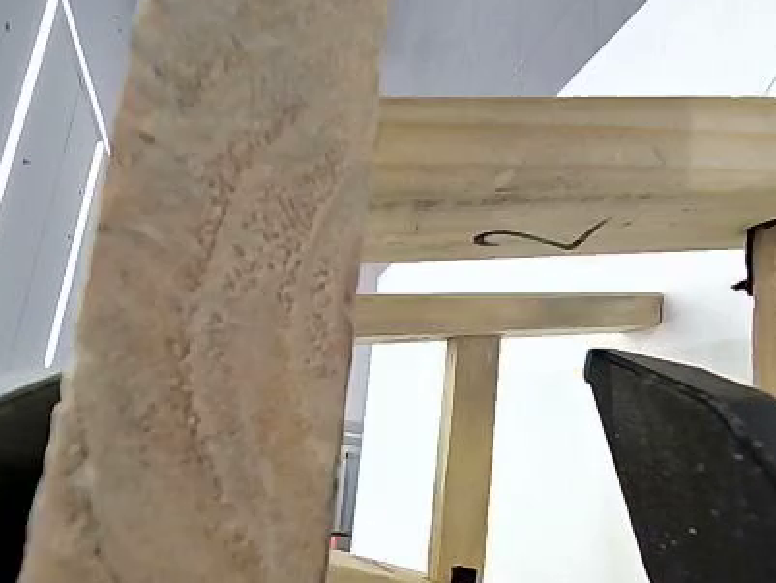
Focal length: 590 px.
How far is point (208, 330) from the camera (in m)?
0.07
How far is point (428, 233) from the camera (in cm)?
12.1
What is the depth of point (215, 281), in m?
0.07
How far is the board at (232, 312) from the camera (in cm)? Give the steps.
Real span ≈ 3.1 cm
Opposite edges: (84, 292), (350, 329)
Apparent span = √((350 - 84)² + (329 - 292)²) = 269 px
Distance = focal length × real span / apparent span = 590 × 3.1 / 269 = 6.8 cm
